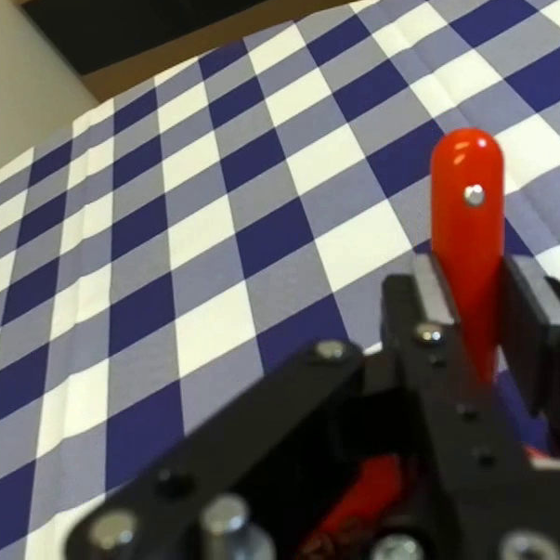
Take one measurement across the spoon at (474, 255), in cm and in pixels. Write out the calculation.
Real size ≈ 1.6 cm
Opposite edges: (435, 255), (502, 255)
Size in pixels = 502 - 435 = 67 px
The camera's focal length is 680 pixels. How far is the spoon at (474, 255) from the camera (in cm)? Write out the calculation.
Distance = focal length × real size / size in pixels = 680 × 1.6 / 67 = 16.2 cm
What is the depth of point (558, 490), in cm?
8.5
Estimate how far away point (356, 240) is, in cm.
34.1
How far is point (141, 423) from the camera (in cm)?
32.5
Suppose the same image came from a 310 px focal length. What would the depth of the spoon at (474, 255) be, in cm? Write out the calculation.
Distance = focal length × real size / size in pixels = 310 × 1.6 / 67 = 7.4 cm
